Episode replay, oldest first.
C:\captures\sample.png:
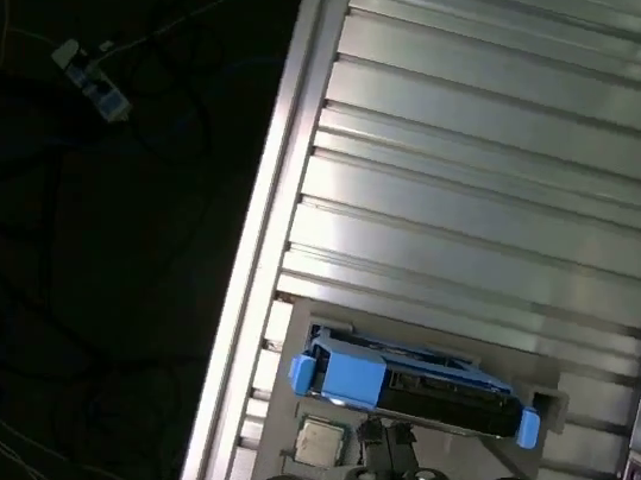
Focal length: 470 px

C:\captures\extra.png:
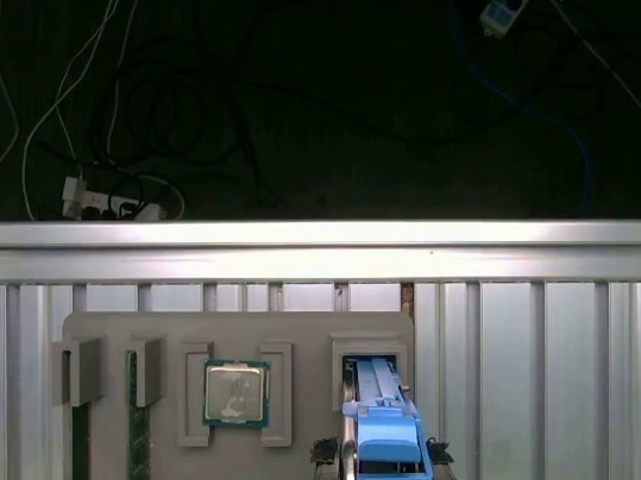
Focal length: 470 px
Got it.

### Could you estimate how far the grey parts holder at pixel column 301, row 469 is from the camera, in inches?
10.8 inches.

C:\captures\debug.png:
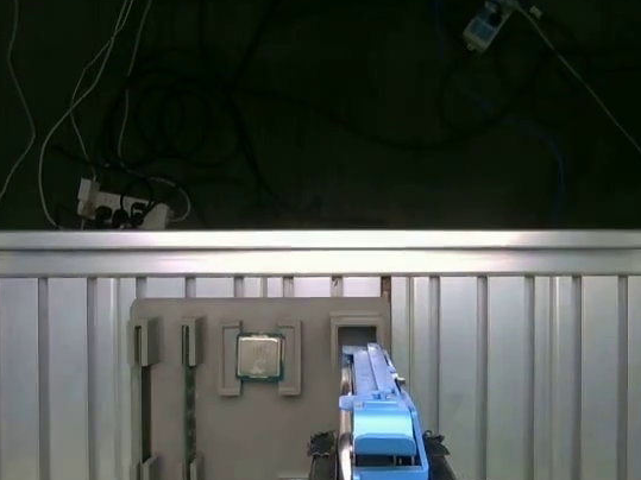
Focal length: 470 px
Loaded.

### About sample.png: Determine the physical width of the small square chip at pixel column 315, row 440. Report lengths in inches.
Somewhere near 1.4 inches.

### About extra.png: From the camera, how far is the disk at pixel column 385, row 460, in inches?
Roughly 5.3 inches.

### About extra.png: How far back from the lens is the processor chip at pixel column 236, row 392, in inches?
Approximately 10.3 inches.

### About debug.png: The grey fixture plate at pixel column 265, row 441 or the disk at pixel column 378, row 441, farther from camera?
It would be the grey fixture plate.

